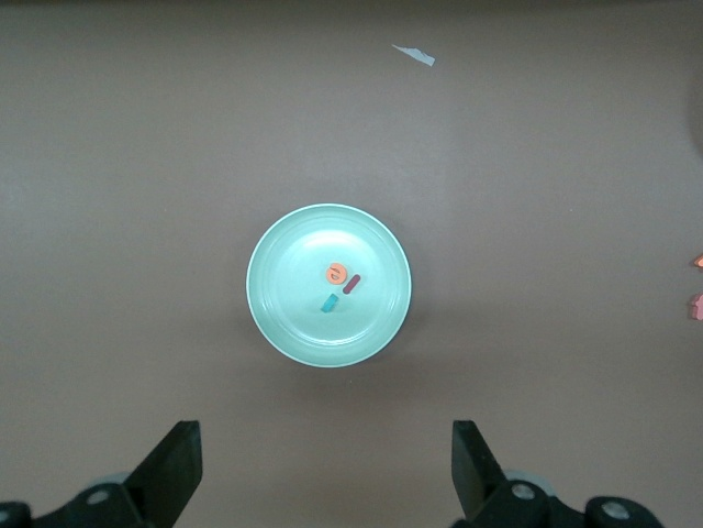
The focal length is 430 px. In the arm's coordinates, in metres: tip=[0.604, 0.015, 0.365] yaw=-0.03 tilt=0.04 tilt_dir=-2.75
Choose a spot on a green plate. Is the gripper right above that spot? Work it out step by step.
Green plate: at (289, 288)
Going straight down, the gripper lands at: (357, 288)
Gap right in the image ≈ -0.085 m
Gap up in the image ≈ 0.000 m
Image right, in the arm's axes = (cos(yaw), sin(yaw)) = (cos(-0.03), sin(-0.03)) = (1.000, -0.030)
Image up, in the arm's axes = (-sin(yaw), cos(yaw)) = (0.030, 1.000)
Move = gap right × image right + gap up × image up = -0.085 × (1.000, -0.030) + 0.000 × (0.030, 1.000) = (-0.085, 0.003) m
Target = tip + move = (0.604, 0.015) + (-0.085, 0.003) = (0.519, 0.018) m
Length of the move = √((-0.085)² + 0.003²) = 0.085 m
Lined up (within 0.02 m)? 0.085 ≥ 0.02, so no
